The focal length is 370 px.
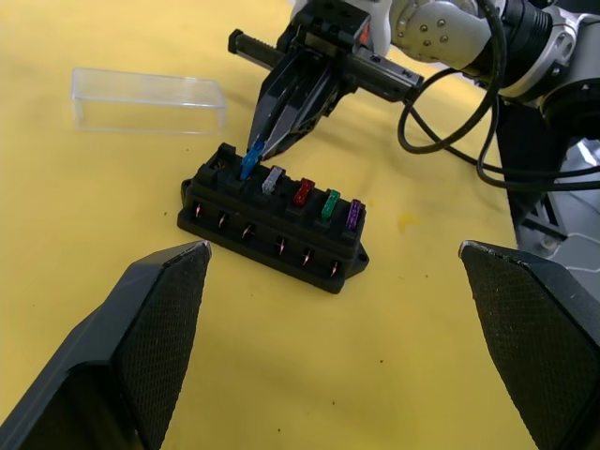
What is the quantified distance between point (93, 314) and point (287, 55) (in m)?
0.195

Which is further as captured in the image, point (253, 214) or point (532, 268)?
point (253, 214)

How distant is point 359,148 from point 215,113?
0.116 m

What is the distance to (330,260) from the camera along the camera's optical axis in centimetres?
19.4

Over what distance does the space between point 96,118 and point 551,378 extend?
0.255 meters

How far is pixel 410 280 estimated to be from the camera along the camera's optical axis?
22.5 cm

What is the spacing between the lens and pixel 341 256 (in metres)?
0.191

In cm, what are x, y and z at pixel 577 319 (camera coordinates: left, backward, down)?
(-4.7, -6.2, 1.6)

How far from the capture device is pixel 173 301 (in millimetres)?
77

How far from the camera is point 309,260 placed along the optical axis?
196mm

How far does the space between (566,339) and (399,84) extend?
174 mm

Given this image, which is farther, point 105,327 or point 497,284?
point 497,284

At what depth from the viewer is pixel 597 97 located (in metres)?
0.255

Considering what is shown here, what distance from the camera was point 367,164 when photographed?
28.7 cm

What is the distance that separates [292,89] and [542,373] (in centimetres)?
18.5

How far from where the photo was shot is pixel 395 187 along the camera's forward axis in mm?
281

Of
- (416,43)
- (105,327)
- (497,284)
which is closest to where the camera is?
(105,327)

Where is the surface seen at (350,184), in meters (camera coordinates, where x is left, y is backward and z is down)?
(-0.036, -0.264, -0.028)

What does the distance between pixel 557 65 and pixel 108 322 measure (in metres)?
0.321

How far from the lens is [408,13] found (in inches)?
9.59

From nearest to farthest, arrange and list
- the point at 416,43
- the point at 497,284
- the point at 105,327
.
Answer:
the point at 105,327 < the point at 497,284 < the point at 416,43

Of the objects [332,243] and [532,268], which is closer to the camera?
[532,268]

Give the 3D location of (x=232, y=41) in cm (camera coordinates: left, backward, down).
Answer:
(4.4, -24.3, -12.0)
